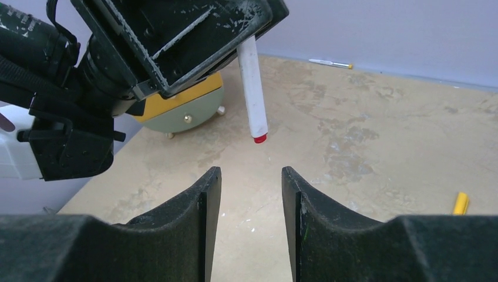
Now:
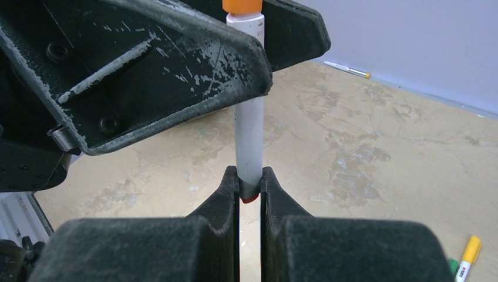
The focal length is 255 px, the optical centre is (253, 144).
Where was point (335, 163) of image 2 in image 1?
[329, 147]
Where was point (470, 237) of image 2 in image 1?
[457, 194]
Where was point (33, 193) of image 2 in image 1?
[54, 214]
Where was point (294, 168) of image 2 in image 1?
[292, 157]
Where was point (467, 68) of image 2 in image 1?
[436, 46]
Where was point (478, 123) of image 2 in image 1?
[455, 94]
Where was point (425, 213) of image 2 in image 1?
[415, 179]
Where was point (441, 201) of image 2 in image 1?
[429, 167]
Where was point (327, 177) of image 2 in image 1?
[323, 160]
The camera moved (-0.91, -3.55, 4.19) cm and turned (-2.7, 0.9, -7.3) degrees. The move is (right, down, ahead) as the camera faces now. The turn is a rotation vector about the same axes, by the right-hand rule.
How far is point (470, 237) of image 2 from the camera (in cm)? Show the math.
Same point in image 1: (457, 194)
Lens distortion: small
With the camera's turn undone = (457, 194) rotated by (2.7, -0.9, 7.3) degrees = (441, 206)
Shift in y = 206 - 237 = -31 px
Pixels from centre = 206 - 144 = 62 px
Depth = (focal length · move down - pixels from centre · move ahead) / shift = (255 · (-3.55) - 62 · 4.19) / (-31) = (-905.25 - 259.78) / (-31) = -1165.03 / (-31) = 37.6 cm
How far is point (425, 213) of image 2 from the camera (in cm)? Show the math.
Same point in image 1: (415, 179)
Lens distortion: small
With the camera's turn undone = (415, 179) rotated by (2.7, -0.9, 7.3) degrees = (403, 186)
Shift in y = 186 - 213 = -27 px
Pixels from centre = 186 - 144 = 42 px
Depth = (focal length · move down - pixels from centre · move ahead) / shift = (255 · (-3.55) - 42 · 4.19) / (-27) = (-905.25 - 175.98) / (-27) = -1081.23 / (-27) = 40.0 cm
